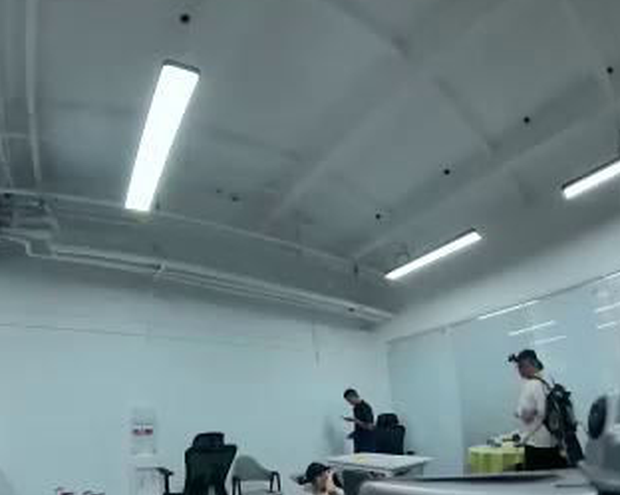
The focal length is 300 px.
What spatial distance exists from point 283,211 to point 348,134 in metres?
1.406

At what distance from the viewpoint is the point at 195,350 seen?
3368 mm

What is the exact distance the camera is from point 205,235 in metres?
3.973

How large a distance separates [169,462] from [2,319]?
2569 millimetres

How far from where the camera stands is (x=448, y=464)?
12.536 ft

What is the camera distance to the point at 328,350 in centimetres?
477.0

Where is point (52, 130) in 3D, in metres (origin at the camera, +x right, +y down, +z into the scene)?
(-2.280, -1.343, 2.309)

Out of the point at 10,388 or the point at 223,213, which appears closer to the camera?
the point at 10,388

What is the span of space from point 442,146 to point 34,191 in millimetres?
4274

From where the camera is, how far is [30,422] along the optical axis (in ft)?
5.862

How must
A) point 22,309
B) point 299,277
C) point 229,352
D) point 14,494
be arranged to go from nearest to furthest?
1. point 14,494
2. point 22,309
3. point 229,352
4. point 299,277

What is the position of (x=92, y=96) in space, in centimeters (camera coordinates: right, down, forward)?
(-173.8, -148.5, 225.5)

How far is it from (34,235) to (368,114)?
3599 millimetres

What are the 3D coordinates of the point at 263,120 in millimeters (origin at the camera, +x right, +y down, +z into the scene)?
(-419, -1311, 3173)

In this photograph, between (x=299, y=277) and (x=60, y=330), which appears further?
(x=299, y=277)

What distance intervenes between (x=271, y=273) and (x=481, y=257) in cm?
327.9

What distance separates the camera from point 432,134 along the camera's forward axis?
364.6 centimetres

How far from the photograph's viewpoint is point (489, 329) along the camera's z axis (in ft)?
14.140

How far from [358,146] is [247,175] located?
131.7 centimetres

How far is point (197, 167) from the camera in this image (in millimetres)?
3465

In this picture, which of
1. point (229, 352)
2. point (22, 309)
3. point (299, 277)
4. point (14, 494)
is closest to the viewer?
point (14, 494)

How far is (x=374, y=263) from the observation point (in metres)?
5.879

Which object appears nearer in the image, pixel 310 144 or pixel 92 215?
pixel 92 215
